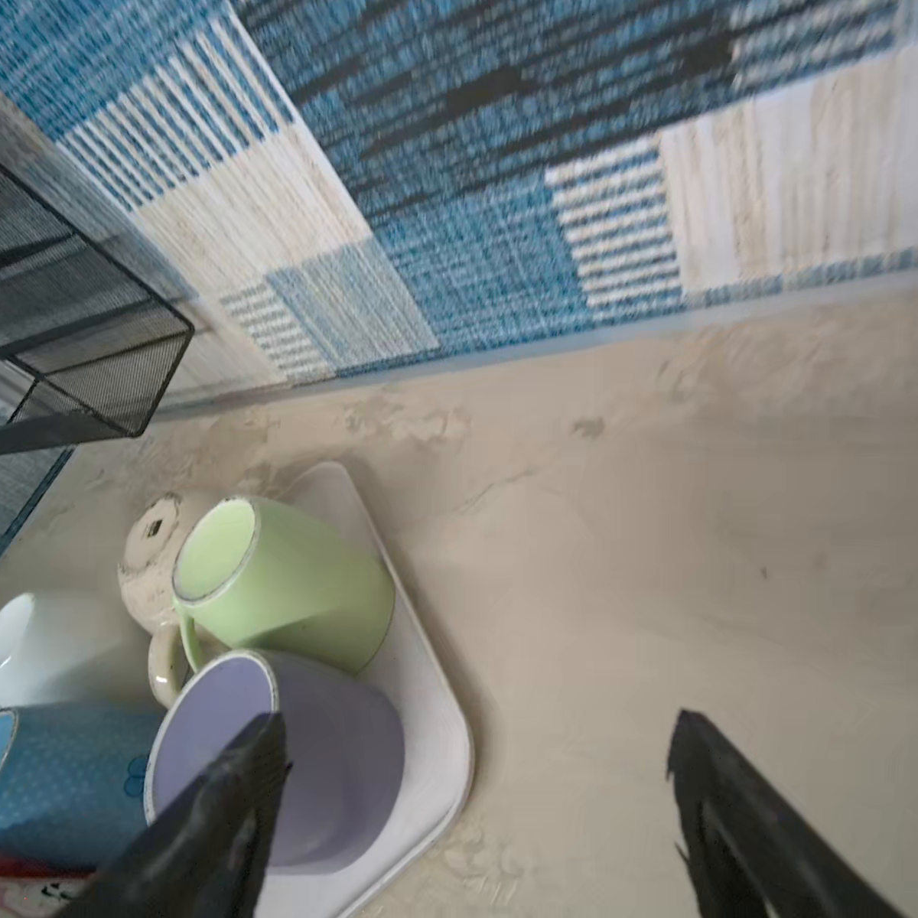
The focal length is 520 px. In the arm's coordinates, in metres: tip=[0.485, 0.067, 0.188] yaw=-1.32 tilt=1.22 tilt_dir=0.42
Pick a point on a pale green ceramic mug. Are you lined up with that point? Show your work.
Pale green ceramic mug: at (276, 584)
Going straight down, the gripper lands at: (660, 852)
Gap right in the picture ≈ -0.151 m
Gap up in the picture ≈ 0.101 m
Picture right, in the arm's axes = (cos(yaw), sin(yaw)) = (cos(-1.32), sin(-1.32)) = (0.248, -0.969)
Picture up, in the arm's axes = (-sin(yaw), cos(yaw)) = (0.969, 0.248)
Move = gap right × picture right + gap up × picture up = -0.151 × (0.248, -0.969) + 0.101 × (0.969, 0.248) = (0.060, 0.171) m
New position = tip + move = (0.485, 0.067) + (0.060, 0.171) = (0.545, 0.238) m
Distance to move = √(0.060² + 0.171²) = 0.181 m
Lined up (within 0.02 m)? 0.181 ≥ 0.02, so no
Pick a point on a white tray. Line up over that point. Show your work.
White tray: at (404, 671)
Going straight down, the gripper lands at: (660, 852)
Gap right in the picture ≈ -0.130 m
Gap up in the picture ≈ 0.086 m
Picture right, in the arm's axes = (cos(yaw), sin(yaw)) = (cos(-1.32), sin(-1.32)) = (0.248, -0.969)
Picture up, in the arm's axes = (-sin(yaw), cos(yaw)) = (0.969, 0.248)
Move = gap right × picture right + gap up × picture up = -0.130 × (0.248, -0.969) + 0.086 × (0.969, 0.248) = (0.051, 0.147) m
New position = tip + move = (0.485, 0.067) + (0.051, 0.147) = (0.536, 0.214) m
Distance to move = √(0.051² + 0.147²) = 0.156 m
Lined up before moving (within 0.02 m)? 0.156 ≥ 0.02, so no
